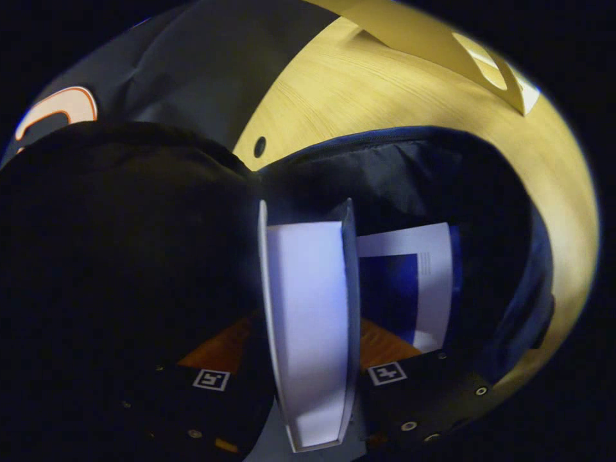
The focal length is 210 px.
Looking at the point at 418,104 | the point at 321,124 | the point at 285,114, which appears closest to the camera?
the point at 418,104

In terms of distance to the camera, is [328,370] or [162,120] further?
[162,120]

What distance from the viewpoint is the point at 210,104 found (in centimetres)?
35.6

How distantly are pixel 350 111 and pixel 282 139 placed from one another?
16.3cm

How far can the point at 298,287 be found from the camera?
81 millimetres

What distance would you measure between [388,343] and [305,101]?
378 mm

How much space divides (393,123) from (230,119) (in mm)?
412

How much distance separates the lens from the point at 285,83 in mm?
334

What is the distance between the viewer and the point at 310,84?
27.6 cm

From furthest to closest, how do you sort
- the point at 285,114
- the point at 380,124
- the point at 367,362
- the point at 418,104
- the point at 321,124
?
the point at 285,114 > the point at 321,124 > the point at 380,124 > the point at 418,104 > the point at 367,362

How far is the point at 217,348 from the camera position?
79 mm

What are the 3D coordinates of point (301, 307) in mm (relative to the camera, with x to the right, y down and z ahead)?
(-2, 35, 79)

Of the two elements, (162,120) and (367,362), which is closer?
(367,362)

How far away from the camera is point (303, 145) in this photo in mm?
300

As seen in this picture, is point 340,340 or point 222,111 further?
point 222,111

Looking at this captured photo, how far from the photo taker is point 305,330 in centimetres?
7.6

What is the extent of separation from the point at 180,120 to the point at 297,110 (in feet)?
0.910

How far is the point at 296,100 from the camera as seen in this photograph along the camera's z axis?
0.307 metres

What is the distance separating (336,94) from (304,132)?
3.58 inches

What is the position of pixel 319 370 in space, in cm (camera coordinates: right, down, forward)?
(0.7, 7.0, 7.2)

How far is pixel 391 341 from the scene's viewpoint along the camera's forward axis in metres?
0.085

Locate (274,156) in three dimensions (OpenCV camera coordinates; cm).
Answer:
(-6.1, -16.4, 36.9)

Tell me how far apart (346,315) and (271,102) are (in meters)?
0.488
